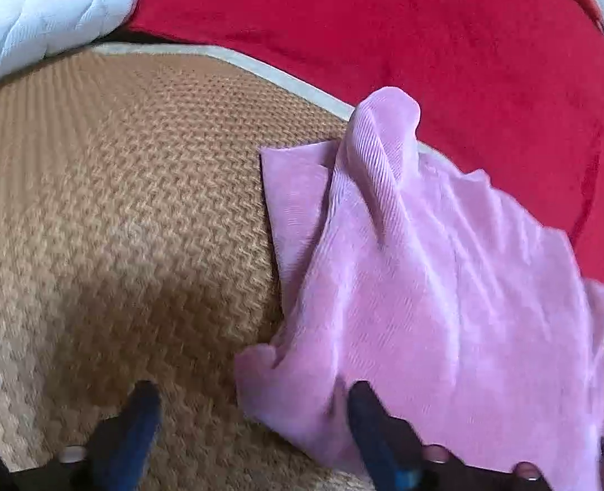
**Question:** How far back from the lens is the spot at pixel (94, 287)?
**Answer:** ~12.9 cm

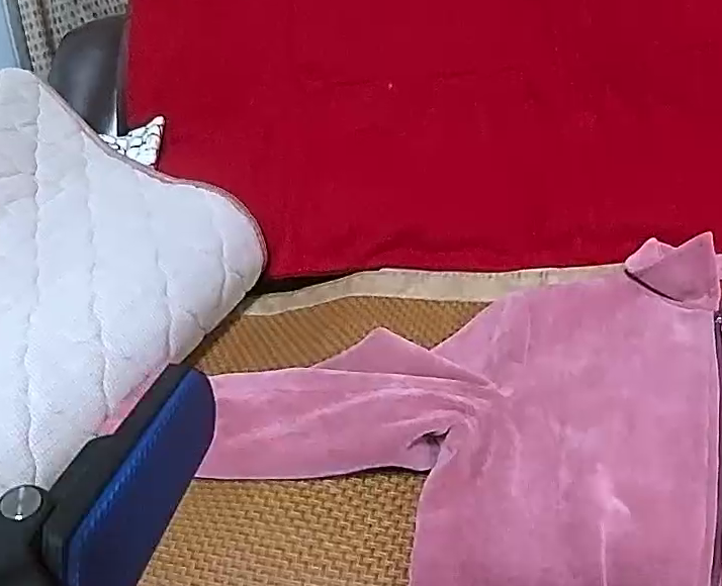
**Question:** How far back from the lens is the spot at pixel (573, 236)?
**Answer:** ~59.7 cm

